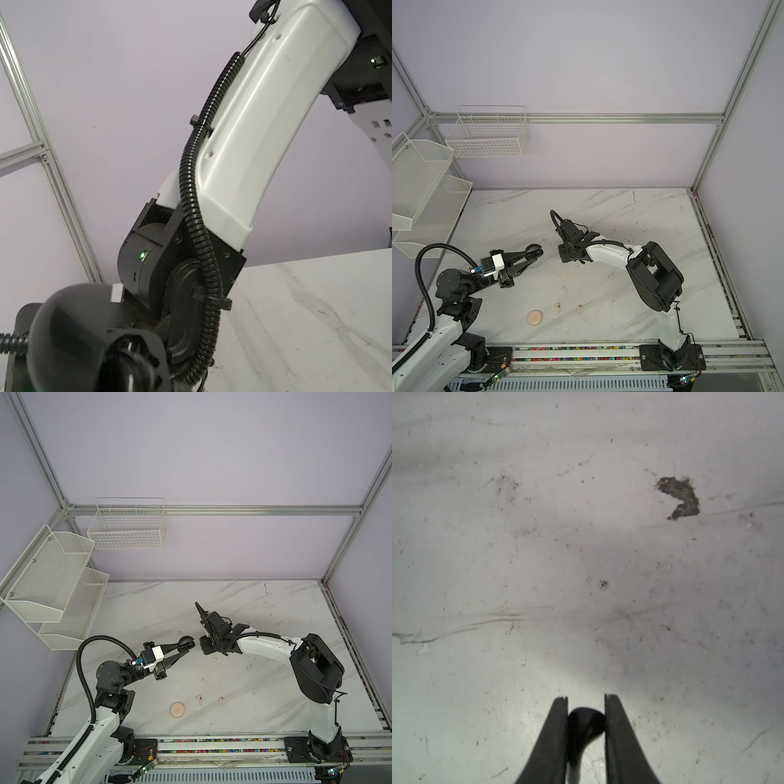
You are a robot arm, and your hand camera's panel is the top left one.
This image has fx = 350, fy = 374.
Prompt: Would you say pixel (58, 294) sits under 6 inches away from the camera?
Response: yes

Prompt: Depth of pixel (293, 281) from the viewer (inches)?
Response: Somewhere near 27.7 inches.

Prompt: I'd like to know the distance between pixel (154, 35) and pixel (196, 22). [inches]
Response: About 3.6 inches apart.

Prompt: How far is pixel (19, 81) from where the picture was taken (inches)?
Response: That's 32.8 inches.

Prompt: Pixel (364, 4) or pixel (21, 141), farther from camera?
Response: Probably pixel (21, 141).

Prompt: What is the true 3D distance from pixel (19, 81) to pixel (364, 4) (inches)?
Response: Close to 32.2 inches.

Prompt: Report the depth value at pixel (154, 35). [inches]
Response: 29.7 inches, roughly.

Prompt: So how far away from us is pixel (196, 22) in this picture (inches)?
Response: 28.8 inches, roughly.

